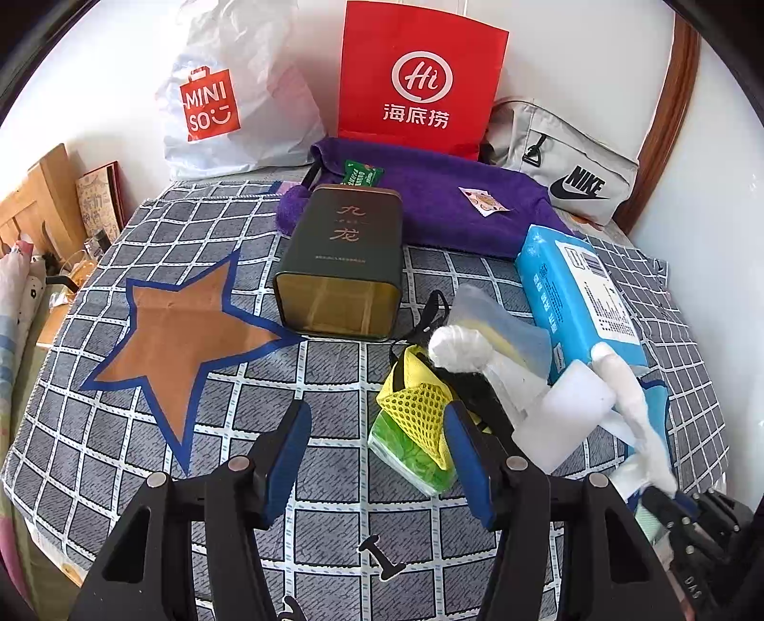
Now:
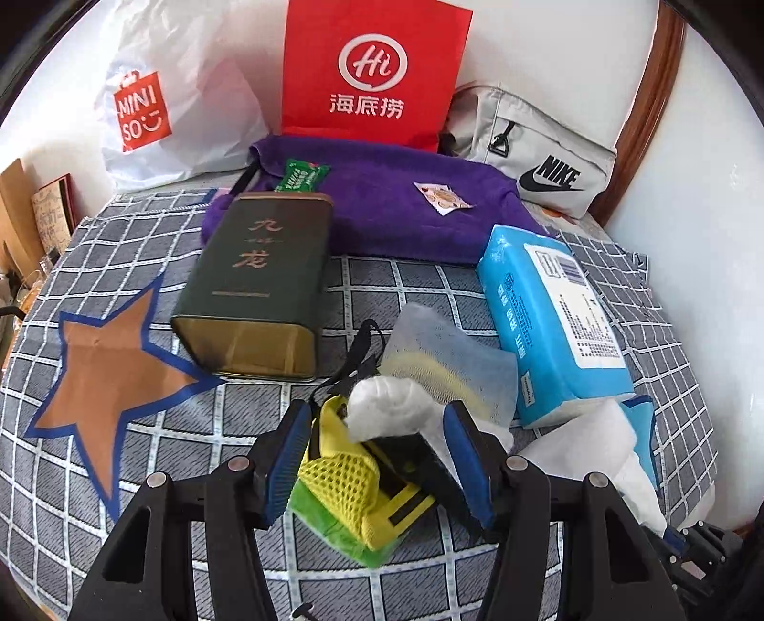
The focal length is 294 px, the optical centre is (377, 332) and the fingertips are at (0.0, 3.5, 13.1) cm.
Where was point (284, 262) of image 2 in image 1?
[372, 238]
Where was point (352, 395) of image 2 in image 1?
[432, 338]
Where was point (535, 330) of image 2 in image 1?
[565, 308]
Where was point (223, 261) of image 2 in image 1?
[319, 235]
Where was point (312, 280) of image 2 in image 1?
[396, 254]
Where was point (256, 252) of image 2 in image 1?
[347, 229]
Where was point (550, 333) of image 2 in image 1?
[577, 310]
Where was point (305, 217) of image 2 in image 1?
[383, 207]
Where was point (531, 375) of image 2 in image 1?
[562, 345]
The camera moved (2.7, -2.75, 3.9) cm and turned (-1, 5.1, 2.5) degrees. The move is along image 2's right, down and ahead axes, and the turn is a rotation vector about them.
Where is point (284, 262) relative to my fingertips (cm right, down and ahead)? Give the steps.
In image 1: (372, 238)
Lens distortion: too large to triangulate
Depth ~ 14.9 cm
Right of the camera ~ -5.0 cm
Down from the camera ~ -3.8 cm
Offset = (right, down, depth) - fingertips = (-5.0, -3.8, 14.9) - (0.0, 3.5, 13.1) = (-5.0, -7.3, 1.8) cm
Between the fingers? no
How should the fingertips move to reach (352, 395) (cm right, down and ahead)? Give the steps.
In image 1: (432, 338)
Lens distortion: small
Without the rotation = (432, 338) rotated by (1, -5.1, -2.5) degrees = (405, 331)
Parallax in y = 331 - 395 = -64 px
Pixels from centre = 331 - 332 = -1 px
Depth = (focal length * move down - pixels from centre * move ahead) / parallax = (294 * (-2.75) - (-1) * 3.9) / (-64) = (-808.5 - (-3.9)) / (-64) = -804.6 / (-64) = 12.6 cm
Right of the camera = (x - centre x) * depth / focal length = (352 - 377) * 12.6 / 294 = -1.1 cm
Down from the camera = (y - centre y) * depth / focal length = (395 - 332) * 12.6 / 294 = 2.7 cm
Offset = (right, down, depth) - fingertips = (-1.1, 2.7, 12.6) - (0.0, 3.5, 13.1) = (-1.1, -0.8, -0.5) cm
Between the fingers? yes
